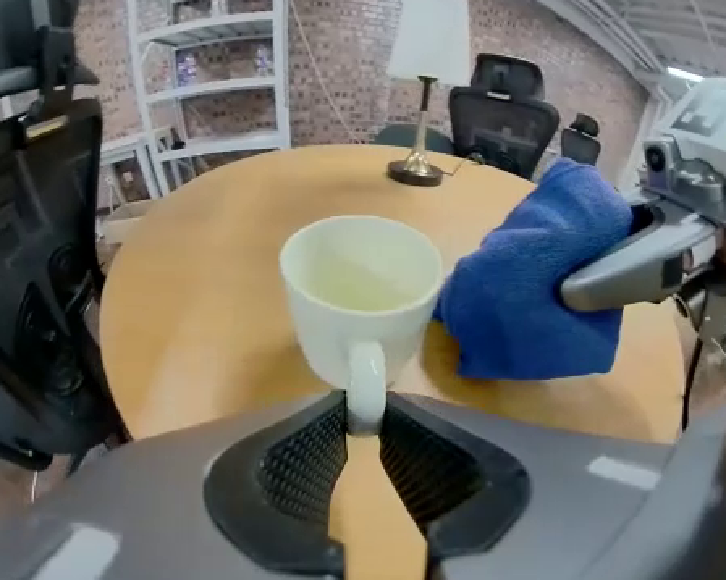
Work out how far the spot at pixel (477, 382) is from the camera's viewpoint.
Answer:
about 174 millimeters
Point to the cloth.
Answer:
(542, 277)
